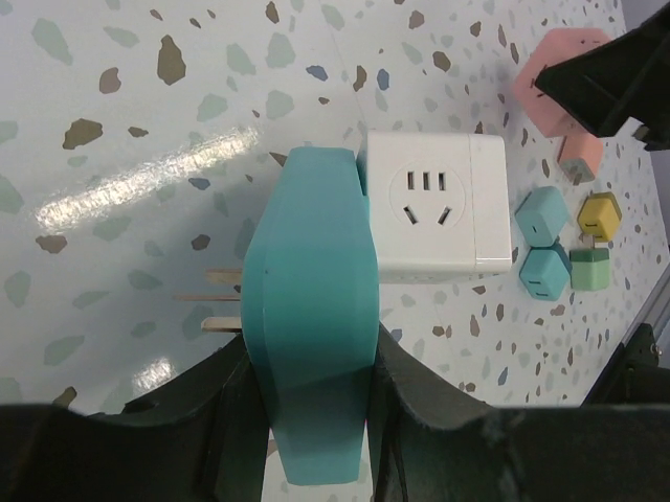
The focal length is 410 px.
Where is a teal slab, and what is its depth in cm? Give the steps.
Position in the image: (310, 276)
Opposite edges: (242, 316), (378, 316)
Span in pixels = 378 - 242 = 136 px
Actual span ≈ 3.1 cm
Distance = focal length × actual span / span in pixels = 410 × 3.1 / 136 = 9.3 cm
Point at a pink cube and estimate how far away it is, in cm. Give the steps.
Position in the image: (580, 156)
Opposite edges: (560, 153), (599, 164)
Span in pixels = √((599 - 560)² + (164 - 153)²) = 41 px
Actual span ≈ 4.2 cm
Distance = focal length × actual span / span in pixels = 410 × 4.2 / 41 = 42.0 cm
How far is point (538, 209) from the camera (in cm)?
37.2
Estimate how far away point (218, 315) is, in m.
0.223
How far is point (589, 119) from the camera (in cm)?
28.1
